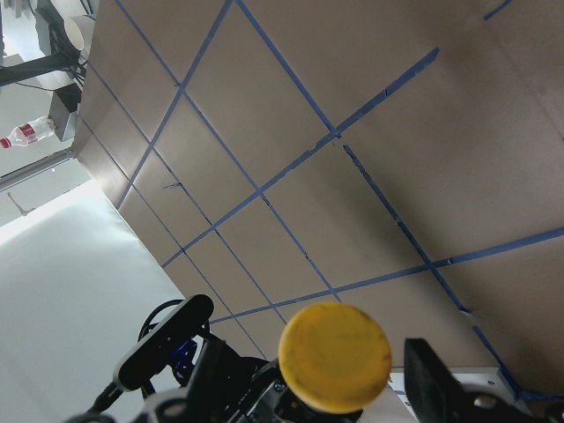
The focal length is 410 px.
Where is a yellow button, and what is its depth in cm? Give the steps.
Location: (333, 350)
Edge pixels: (293, 316), (374, 397)
Apparent size = sqrt((374 - 293)^2 + (397 - 316)^2) = 115 px
True size ≈ 3.8 cm
Distance from the camera = focal length * true size / apparent size = 410 * 3.8 / 115 = 13.5 cm
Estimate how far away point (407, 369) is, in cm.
14.9
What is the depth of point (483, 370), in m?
0.634
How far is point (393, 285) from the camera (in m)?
0.670
